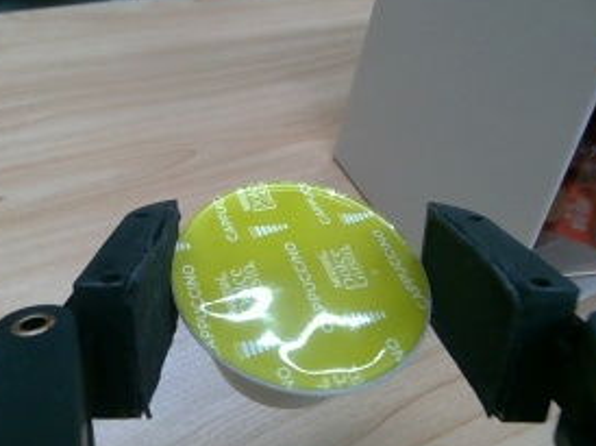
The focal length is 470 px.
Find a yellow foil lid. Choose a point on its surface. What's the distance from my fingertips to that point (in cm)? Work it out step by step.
Where the fingertips would meet: pixel (294, 242), depth ≈ 11.4 cm
Yellow foil lid: pixel (301, 281), depth ≈ 8.9 cm
Ahead = object depth - fingertip depth = 8.9 - 11.4 = -2.5 cm
Right of the fingertips ≈ -0.1 cm
Down from the fingertips ≈ 0.6 cm
Straight-line distance = sqrt(ahead^2 + right^2 + down^2) = sqrt((-2.5)^2 + (-0.1)^2 + 0.6^2) = 2.6 cm
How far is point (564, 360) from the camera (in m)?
0.07
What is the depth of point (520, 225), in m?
0.16
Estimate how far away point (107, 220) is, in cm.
22.4
